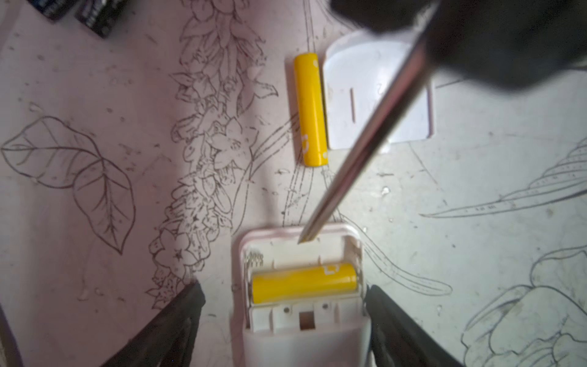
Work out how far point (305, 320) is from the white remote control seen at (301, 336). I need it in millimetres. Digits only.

6

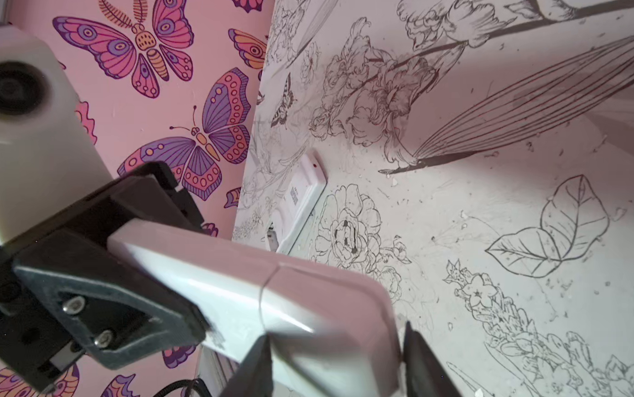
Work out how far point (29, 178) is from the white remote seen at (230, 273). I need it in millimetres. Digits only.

108

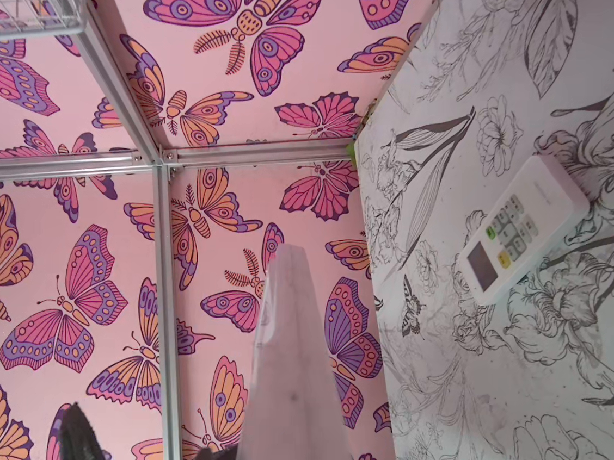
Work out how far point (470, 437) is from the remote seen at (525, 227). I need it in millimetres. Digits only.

243

